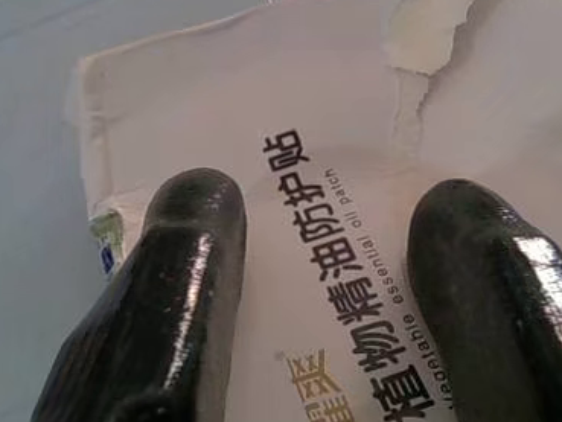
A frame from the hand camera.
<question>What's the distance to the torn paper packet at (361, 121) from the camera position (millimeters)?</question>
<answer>129 mm.</answer>
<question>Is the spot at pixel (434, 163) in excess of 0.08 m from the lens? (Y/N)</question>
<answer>Y.</answer>
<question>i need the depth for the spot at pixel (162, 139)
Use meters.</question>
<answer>0.140 m.</answer>
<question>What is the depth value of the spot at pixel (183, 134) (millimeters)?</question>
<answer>139 mm.</answer>
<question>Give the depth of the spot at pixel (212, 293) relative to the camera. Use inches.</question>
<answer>2.8 in.</answer>
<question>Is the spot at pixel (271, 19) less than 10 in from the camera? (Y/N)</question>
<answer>Y.</answer>
